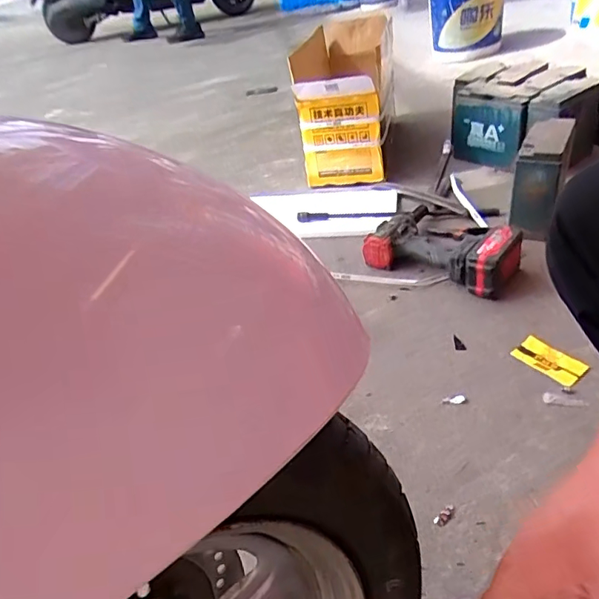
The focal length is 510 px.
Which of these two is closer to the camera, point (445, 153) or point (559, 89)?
point (559, 89)

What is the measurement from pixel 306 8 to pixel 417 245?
1878 millimetres

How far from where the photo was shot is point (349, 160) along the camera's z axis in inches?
44.32

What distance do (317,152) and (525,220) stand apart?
0.453m

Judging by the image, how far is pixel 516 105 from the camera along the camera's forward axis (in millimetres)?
1007

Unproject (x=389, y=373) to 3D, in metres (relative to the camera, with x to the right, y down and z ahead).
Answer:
(0.126, 0.103, 0.717)

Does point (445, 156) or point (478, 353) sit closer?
point (478, 353)

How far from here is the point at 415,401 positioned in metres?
0.675

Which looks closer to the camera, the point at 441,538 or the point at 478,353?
the point at 441,538

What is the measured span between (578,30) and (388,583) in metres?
1.747

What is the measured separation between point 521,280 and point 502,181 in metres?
0.321

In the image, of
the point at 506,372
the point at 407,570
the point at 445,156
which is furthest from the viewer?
the point at 445,156

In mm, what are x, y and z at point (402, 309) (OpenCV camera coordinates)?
(165, 16, 819)

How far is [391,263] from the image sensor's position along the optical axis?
0.884 m

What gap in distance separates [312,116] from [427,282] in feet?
1.476

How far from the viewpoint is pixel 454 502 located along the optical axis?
21.90 inches

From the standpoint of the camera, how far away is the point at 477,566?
1.621ft

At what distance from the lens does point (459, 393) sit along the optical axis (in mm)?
673

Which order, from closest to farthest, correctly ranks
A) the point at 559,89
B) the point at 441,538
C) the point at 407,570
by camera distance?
the point at 407,570
the point at 441,538
the point at 559,89

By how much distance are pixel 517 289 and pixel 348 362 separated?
64.0 centimetres

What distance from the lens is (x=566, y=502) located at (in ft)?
0.690

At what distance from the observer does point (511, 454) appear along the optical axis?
0.593 metres

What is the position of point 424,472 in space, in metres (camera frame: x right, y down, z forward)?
(0.146, 0.202, 0.596)
